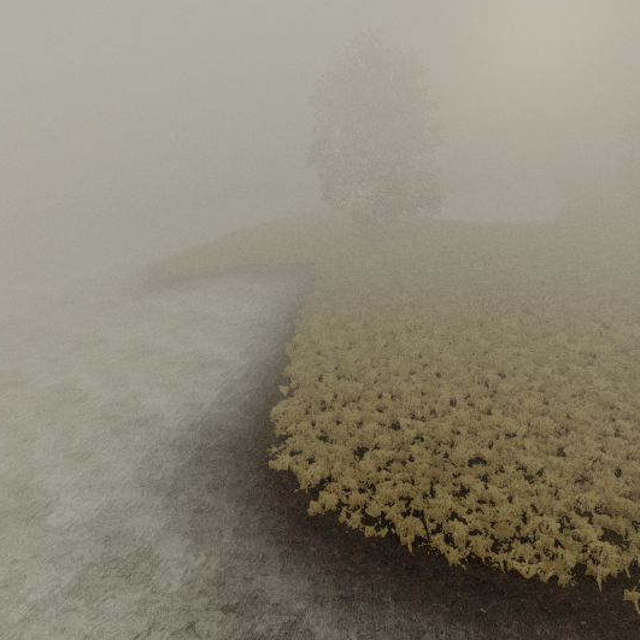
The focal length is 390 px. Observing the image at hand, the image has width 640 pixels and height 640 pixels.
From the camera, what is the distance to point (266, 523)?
39.7ft

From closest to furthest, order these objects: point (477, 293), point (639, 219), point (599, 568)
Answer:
1. point (599, 568)
2. point (477, 293)
3. point (639, 219)

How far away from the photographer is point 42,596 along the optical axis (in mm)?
10941

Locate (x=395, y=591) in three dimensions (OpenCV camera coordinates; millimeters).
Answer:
(1933, 6918, 9985)

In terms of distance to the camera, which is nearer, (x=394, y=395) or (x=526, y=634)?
(x=526, y=634)

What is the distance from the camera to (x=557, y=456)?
13.3 m

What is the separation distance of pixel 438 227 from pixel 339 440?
111ft

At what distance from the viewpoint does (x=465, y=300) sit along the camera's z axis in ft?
81.5

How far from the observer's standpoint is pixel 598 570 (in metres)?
9.67

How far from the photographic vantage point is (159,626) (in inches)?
390

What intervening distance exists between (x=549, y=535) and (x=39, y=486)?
57.2 feet

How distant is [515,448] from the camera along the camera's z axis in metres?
12.8

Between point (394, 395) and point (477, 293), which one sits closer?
point (394, 395)

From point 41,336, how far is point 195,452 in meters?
20.1

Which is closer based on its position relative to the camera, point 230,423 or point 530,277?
point 230,423

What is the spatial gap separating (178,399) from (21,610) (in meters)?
9.25

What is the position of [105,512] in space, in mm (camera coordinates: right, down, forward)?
(-7374, 6610, 13236)

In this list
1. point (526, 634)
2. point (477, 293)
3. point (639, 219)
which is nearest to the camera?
point (526, 634)

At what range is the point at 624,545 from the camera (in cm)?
1032
